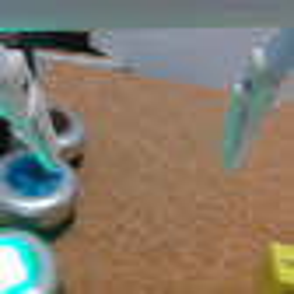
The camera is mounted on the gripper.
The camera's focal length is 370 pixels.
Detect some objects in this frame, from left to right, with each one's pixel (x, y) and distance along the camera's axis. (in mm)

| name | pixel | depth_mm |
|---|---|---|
| round silver push button | [26, 264] | 227 |
| round silver push button | [33, 197] | 268 |
| round silver push button | [68, 124] | 345 |
| yellow cube | [278, 264] | 272 |

